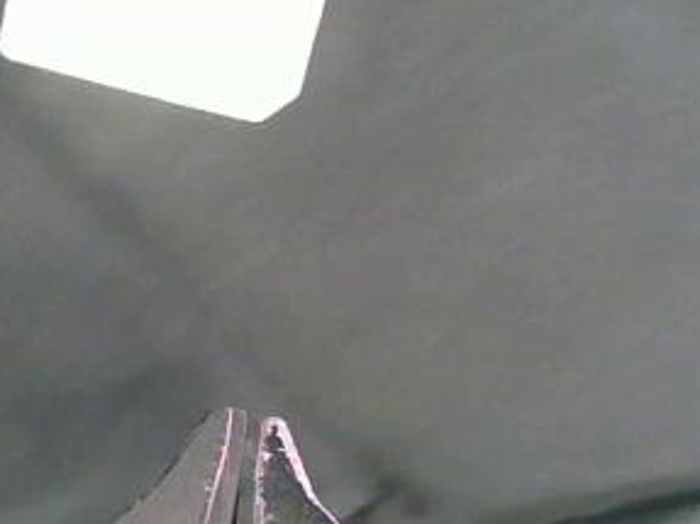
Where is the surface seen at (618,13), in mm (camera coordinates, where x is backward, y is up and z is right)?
(-198, 51, 55)

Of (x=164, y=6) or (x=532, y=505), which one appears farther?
(x=532, y=505)

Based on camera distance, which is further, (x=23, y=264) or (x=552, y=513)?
(x=552, y=513)

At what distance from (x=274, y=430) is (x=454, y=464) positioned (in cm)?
8.2

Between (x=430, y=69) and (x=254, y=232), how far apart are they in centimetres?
4.7

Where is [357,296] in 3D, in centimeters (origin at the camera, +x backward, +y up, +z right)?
(-19.2, -0.7, 0.1)

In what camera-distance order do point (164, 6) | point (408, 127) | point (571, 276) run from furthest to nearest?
point (571, 276), point (408, 127), point (164, 6)

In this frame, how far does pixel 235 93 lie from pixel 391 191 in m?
0.037

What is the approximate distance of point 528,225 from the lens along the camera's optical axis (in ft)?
0.661

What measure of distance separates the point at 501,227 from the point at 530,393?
0.128 ft

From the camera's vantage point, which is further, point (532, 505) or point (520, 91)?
point (532, 505)

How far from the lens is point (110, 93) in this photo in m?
0.166

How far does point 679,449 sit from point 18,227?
0.160 meters

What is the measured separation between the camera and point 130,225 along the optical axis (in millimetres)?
173

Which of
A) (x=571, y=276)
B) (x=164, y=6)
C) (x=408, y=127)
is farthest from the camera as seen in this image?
(x=571, y=276)

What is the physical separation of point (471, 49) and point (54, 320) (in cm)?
9.5

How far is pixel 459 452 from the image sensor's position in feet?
0.683

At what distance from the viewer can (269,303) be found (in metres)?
0.185

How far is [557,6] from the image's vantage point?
0.632 ft

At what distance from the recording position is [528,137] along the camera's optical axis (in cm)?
19.7

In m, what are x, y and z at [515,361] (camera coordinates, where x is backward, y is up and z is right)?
(-0.208, -0.022, 0.036)

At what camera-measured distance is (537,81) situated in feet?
0.639

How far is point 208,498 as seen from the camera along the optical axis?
106mm
